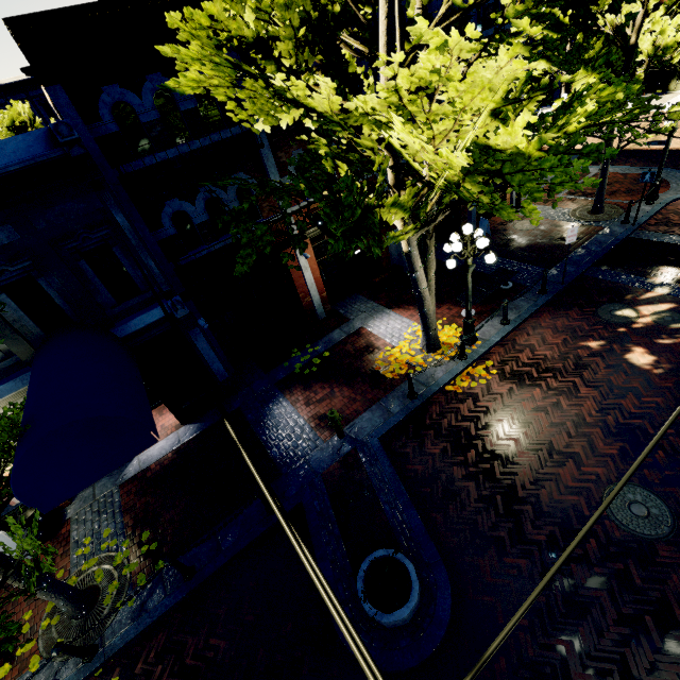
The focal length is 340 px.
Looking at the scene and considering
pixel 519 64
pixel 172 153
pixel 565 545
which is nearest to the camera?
pixel 519 64

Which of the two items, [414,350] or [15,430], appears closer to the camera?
[15,430]

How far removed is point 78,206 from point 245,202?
151 inches

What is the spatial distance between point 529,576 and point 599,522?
5.53ft

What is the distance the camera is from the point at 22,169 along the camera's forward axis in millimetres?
6078

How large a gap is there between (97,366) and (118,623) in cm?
510

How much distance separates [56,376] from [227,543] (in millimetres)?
4805

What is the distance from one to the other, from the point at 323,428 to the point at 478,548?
4.43 meters

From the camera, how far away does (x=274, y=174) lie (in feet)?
33.2

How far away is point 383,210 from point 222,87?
301 cm

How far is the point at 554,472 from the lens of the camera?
704 centimetres

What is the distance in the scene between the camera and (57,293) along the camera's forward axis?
7672 millimetres

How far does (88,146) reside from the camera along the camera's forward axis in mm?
7586

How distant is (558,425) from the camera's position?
7.79 metres

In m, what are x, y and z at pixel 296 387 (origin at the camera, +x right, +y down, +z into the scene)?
(-1.35, 1.49, 10.70)

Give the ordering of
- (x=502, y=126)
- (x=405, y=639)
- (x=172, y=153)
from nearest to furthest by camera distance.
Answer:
(x=502, y=126), (x=405, y=639), (x=172, y=153)

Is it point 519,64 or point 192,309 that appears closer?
point 519,64

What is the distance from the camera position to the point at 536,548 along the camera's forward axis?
6.12 meters

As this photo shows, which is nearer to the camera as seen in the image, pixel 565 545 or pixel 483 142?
pixel 483 142

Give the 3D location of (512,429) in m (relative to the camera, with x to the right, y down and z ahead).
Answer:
(4.05, 2.11, 7.98)

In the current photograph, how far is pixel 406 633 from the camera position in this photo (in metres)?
5.56

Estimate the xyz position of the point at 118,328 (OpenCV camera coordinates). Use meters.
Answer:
(-5.47, -0.28, 8.40)

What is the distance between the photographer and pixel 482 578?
236 inches
